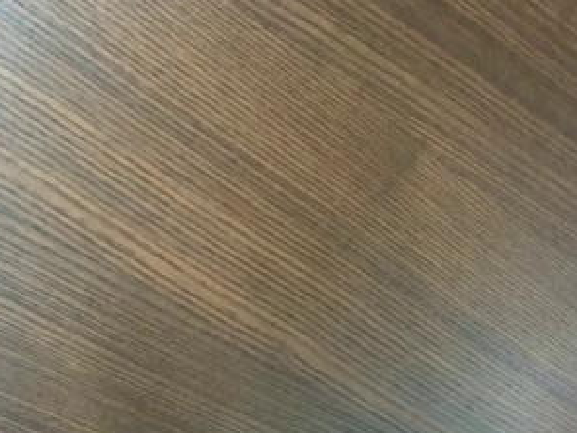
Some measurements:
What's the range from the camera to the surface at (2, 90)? Measured from the camera, the surface at (2, 90) is 20.6 centimetres away.
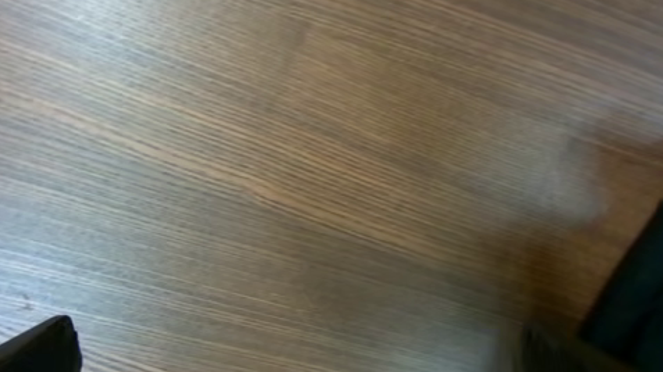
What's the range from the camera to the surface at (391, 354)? Measured from the camera, the surface at (391, 354) is 28.9 centimetres away.
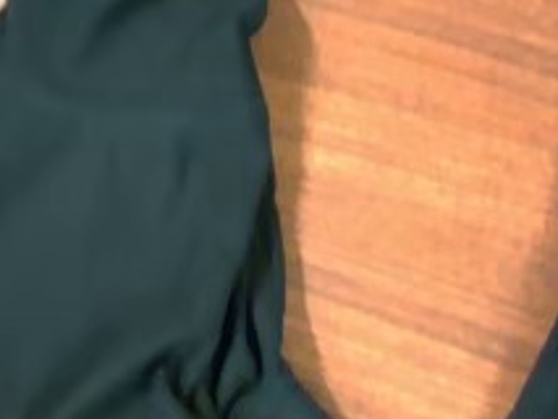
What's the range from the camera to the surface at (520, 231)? Measured from the camera, the surface at (520, 231) is 37.9 centimetres away.
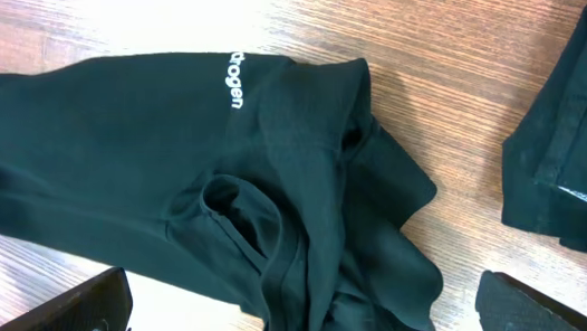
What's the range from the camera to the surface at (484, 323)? Measured from the camera, the surface at (484, 323) is 9.2 centimetres away.
